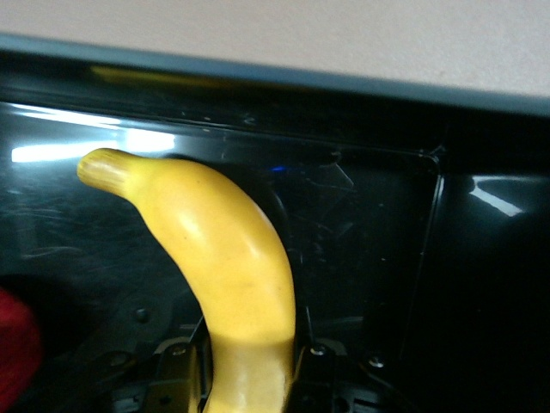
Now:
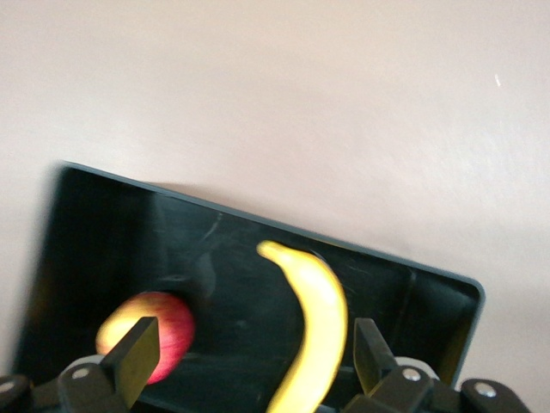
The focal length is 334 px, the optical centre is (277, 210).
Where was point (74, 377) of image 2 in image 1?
on the gripper
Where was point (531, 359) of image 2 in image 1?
out of view
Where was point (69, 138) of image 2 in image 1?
out of view
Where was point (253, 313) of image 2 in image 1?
[158, 296]
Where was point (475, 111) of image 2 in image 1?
out of view
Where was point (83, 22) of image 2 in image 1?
out of view
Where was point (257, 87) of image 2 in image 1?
out of view
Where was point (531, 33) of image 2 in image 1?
out of view
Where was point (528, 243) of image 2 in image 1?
out of view
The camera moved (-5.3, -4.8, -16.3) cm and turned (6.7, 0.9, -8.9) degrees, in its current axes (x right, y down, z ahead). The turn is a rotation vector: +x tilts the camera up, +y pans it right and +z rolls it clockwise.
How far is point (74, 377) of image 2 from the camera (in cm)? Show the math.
Same point in image 1: it moves with the camera, so can't triangulate
Estimated depth ~ 10.2 cm
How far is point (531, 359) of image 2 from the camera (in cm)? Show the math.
Same point in image 1: out of view, so can't triangulate
Estimated depth ~ 33.0 cm
